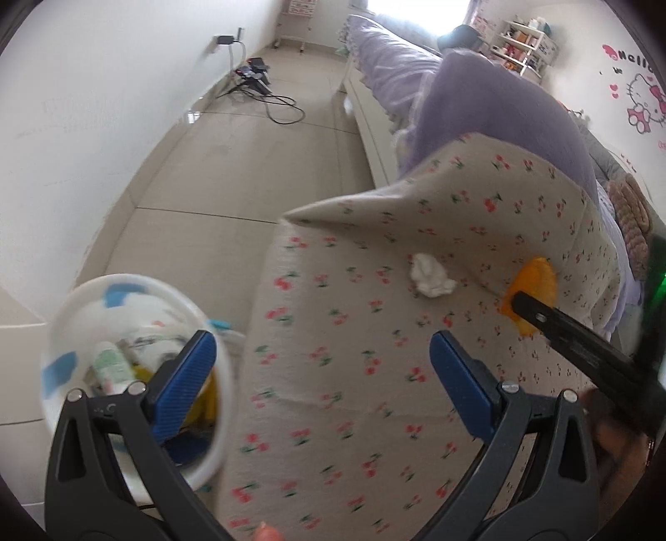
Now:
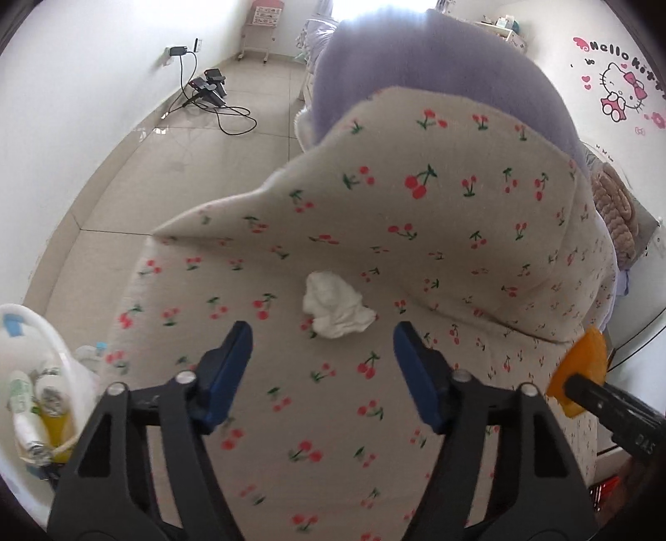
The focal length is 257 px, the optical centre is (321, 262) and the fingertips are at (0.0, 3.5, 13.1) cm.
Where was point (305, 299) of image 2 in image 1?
[413, 270]
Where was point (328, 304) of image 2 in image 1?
[427, 275]
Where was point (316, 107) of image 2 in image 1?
[417, 134]
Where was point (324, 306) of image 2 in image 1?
[425, 276]
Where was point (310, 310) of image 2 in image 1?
[417, 278]
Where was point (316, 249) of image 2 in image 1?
[416, 237]
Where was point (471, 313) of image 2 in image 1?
[508, 291]
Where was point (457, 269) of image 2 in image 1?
[503, 258]
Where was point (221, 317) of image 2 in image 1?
[358, 281]
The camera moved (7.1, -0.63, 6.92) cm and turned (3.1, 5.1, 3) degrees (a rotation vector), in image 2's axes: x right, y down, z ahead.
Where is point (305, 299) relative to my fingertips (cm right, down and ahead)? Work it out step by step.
In image 1: (413, 270)
Lens distortion: small
Without the rotation = (413, 270) rotated by (-3.1, -5.1, -3) degrees = (389, 279)
Parallax in x = 389 − 305 = 84 px
Pixels from centre = 389 − 321 = 68 px
Depth = (focal length × move right − pixels from centre × move ahead) ÷ parallax = (257 × 7.1 − 68 × 6.92) ÷ 84 = (1824.7 − 470.56) ÷ 84 = 1354.14 ÷ 84 = 16.1 cm
Right of the camera = (x − centre x) × depth ÷ focal length = (305 − 321) × 16.1 ÷ 257 = -1.0 cm
Down from the camera = (y − centre y) × depth ÷ focal length = (299 − 262) × 16.1 ÷ 257 = 2.3 cm
From the fingertips = (right, down, depth) − fingertips = (-1.0, 2.3, 16.1) − (0.0, 3.5, 13.1) = (-1.0, -1.2, 3.0) cm
Between the fingers? no
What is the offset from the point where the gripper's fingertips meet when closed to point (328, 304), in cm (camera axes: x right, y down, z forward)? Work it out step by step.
In image 1: (427, 275)
Lens distortion: too large to triangulate
Depth by eye ≈ 14.5 cm
Right of the camera = (x − centre x) × depth ÷ focal length = (328 − 321) × 14.5 ÷ 257 = 0.4 cm
Down from the camera = (y − centre y) × depth ÷ focal length = (304 − 262) × 14.5 ÷ 257 = 2.4 cm
From the fingertips = (right, down, depth) − fingertips = (0.4, 2.4, 14.5) − (0.0, 3.5, 13.1) = (0.4, -1.1, 1.4) cm
Between the fingers? no
